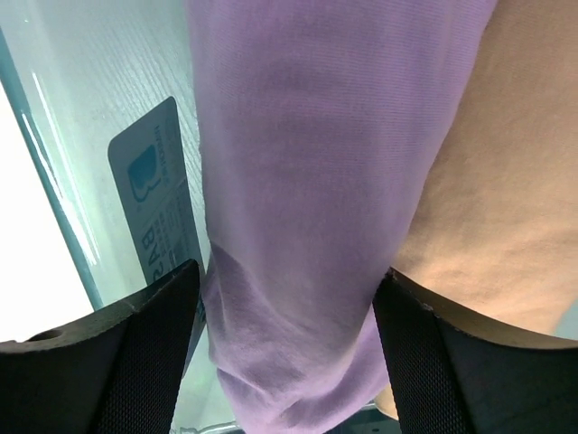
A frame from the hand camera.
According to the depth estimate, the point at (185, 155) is 180 mm from the camera.
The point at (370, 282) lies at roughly 122 mm from the camera.
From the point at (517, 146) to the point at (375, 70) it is 68 mm.
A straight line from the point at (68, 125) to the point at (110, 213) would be 52 mm long.
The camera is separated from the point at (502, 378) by 58 mm.
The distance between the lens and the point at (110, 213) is 201 mm.
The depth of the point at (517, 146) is 121 mm.
